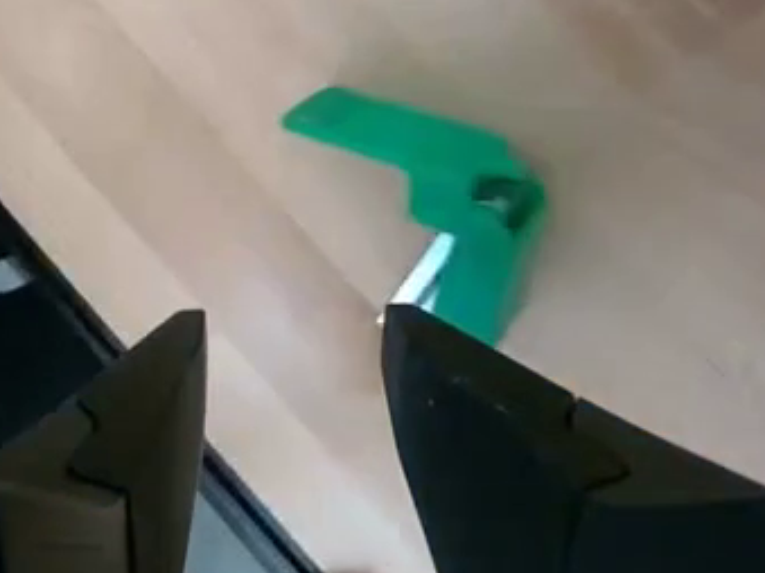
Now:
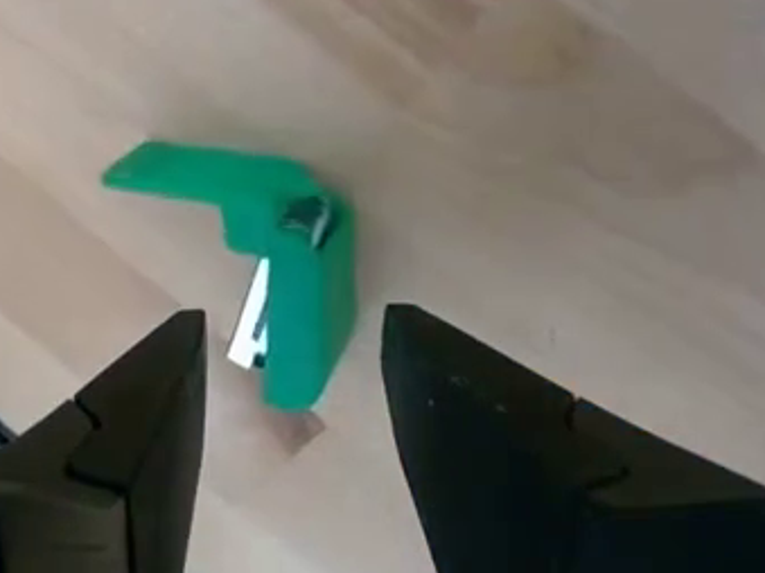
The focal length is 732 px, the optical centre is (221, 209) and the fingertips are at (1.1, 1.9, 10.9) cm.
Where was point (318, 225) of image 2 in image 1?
[502, 205]
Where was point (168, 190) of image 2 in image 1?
[351, 145]
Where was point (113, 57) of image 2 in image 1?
out of view
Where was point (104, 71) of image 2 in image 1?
[300, 7]
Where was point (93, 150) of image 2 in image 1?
[273, 88]
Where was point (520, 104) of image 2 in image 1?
out of view
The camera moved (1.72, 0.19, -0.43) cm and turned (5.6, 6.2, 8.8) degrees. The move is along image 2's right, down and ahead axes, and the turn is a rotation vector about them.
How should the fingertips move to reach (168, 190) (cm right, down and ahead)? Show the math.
Same point in image 1: (351, 145)
Lens distortion: small
With the camera's turn undone = (351, 145) rotated by (-5.6, -6.2, -8.8) degrees = (265, 204)
Disparity in x = 265 - 168 = 97 px
Pixels from centre = 265 - 221 = 44 px
Depth = (focal length * move right - pixels from centre * move ahead) / disparity = (732 * 1.72 - 44 * (-0.43)) / 97 = (1259.04 - (-18.92)) / 97 = 1277.96 / 97 = 13.2 cm
Right of the camera = (x - centre x) * depth / focal length = (168 - 221) * 13.2 / 732 = -1.0 cm
Down from the camera = (y - centre y) * depth / focal length = (190 - 209) * 13.2 / 732 = -0.3 cm
From the fingertips = (right, down, depth) - fingertips = (-1.0, -0.3, 13.2) - (1.1, 1.9, 10.9) = (-2.1, -2.2, 2.3) cm
Between the fingers? no
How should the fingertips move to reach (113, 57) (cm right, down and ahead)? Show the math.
Same point in image 1: out of view, so can't triangulate
Depth by eye ~ 13.8 cm
Right of the camera = (x - centre x) * depth / focal length = (113 - 221) * 13.8 / 732 = -2.0 cm
Down from the camera = (y - centre y) * depth / focal length = (57 - 209) * 13.8 / 732 = -2.9 cm
From the fingertips = (right, down, depth) - fingertips = (-2.0, -2.9, 13.8) - (1.1, 1.9, 10.9) = (-3.1, -4.8, 2.9) cm
Between the fingers? no
